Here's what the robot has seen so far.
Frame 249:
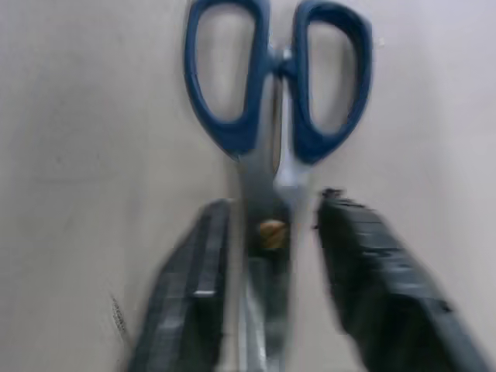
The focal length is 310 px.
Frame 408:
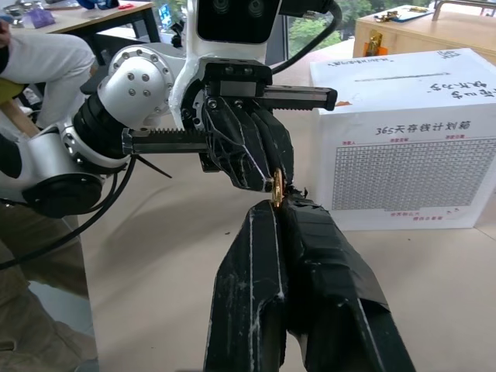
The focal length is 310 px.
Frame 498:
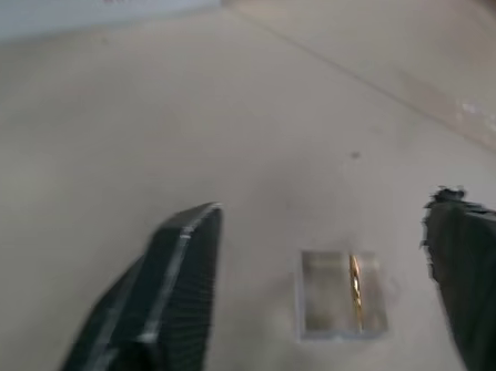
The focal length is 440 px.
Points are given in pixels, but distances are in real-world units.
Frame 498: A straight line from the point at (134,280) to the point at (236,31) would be 217 millimeters long.
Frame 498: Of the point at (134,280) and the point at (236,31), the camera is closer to the point at (134,280).
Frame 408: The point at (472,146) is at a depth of 258 millimeters.
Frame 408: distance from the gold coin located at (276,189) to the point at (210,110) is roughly 82 millimeters
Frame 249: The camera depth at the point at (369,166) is 125 millimeters.
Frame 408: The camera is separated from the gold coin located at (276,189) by 99 millimeters.
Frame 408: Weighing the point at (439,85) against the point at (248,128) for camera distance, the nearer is the point at (248,128).
